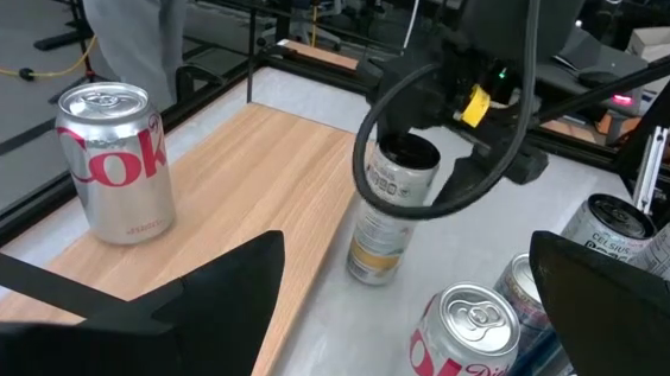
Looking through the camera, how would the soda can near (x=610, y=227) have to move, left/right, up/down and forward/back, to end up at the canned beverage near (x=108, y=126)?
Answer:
Left by 37.1 cm; up by 7.5 cm; back by 4.6 cm.
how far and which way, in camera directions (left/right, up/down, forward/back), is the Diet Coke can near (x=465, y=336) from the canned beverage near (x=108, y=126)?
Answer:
Right by 23.8 cm; down by 13.5 cm; back by 2.1 cm.
